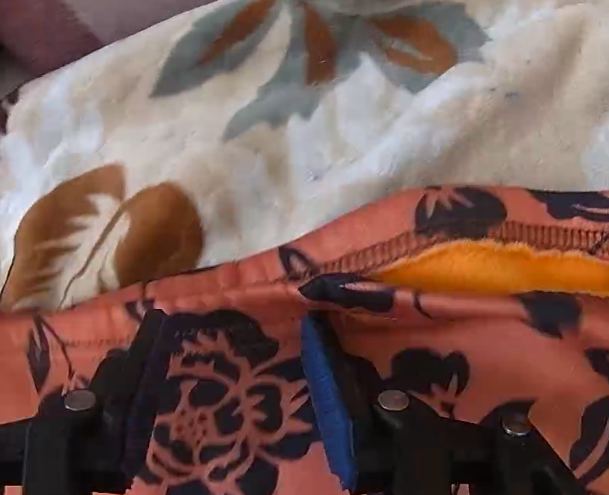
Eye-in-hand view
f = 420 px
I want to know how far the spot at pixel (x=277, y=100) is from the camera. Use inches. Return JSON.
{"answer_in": 6.5}
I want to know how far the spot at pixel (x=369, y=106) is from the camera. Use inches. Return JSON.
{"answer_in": 6.1}
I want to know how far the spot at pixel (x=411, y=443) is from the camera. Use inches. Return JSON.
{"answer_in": 2.9}
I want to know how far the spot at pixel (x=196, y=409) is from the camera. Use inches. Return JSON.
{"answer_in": 4.9}
